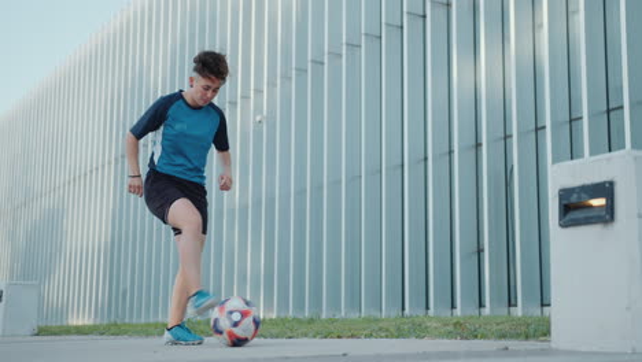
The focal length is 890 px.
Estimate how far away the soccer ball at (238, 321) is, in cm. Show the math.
Endpoints: (235, 295), (235, 347)
Actual span ≈ 30.0 cm
Span in the image = 347 − 295 = 52 px
Depth = focal length × actual span ÷ span in the image = 890 × 30.0 ÷ 52 = 513.5 cm
